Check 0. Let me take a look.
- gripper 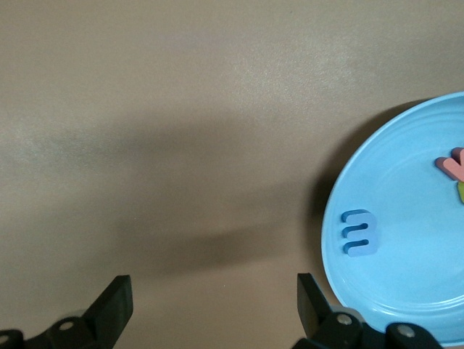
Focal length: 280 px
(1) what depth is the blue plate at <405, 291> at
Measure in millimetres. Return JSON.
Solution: {"result_mm": 232}
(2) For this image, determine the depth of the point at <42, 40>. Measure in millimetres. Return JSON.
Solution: {"result_mm": 196}
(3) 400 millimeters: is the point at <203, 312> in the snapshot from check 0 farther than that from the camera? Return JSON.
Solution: {"result": false}
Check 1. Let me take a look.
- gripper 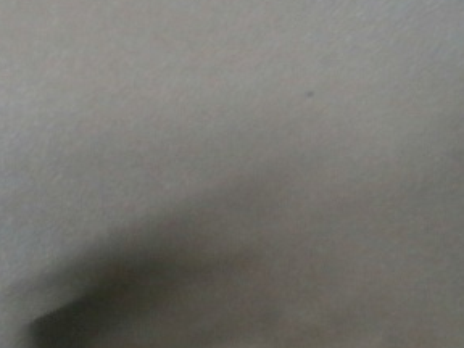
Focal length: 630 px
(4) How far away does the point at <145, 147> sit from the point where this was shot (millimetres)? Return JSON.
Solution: {"result_mm": 150}
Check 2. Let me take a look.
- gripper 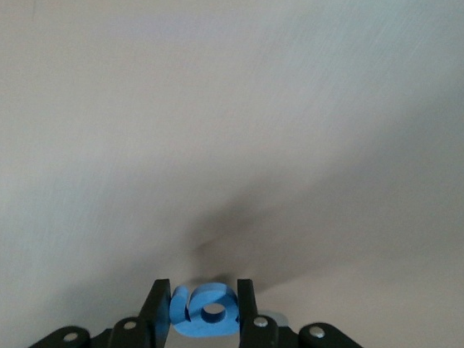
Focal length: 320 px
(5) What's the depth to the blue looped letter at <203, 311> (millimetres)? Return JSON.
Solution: {"result_mm": 153}
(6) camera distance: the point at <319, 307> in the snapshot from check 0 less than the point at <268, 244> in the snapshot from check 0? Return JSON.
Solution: {"result": true}
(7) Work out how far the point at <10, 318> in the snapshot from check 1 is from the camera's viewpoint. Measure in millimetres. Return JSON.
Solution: {"result_mm": 159}
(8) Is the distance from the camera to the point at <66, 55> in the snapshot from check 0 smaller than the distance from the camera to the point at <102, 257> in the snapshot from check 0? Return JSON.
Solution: {"result": true}
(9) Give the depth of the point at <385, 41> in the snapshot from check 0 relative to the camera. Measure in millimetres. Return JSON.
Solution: {"result_mm": 195}
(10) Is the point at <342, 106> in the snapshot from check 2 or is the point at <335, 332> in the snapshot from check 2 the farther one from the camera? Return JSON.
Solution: {"result": "point at <342, 106> in the snapshot from check 2"}
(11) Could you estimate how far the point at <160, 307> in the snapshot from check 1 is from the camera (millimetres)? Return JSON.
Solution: {"result_mm": 158}
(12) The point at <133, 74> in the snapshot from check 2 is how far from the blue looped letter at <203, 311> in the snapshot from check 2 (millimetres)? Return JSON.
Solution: {"result_mm": 125}
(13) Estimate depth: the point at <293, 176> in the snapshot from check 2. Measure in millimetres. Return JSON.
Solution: {"result_mm": 171}
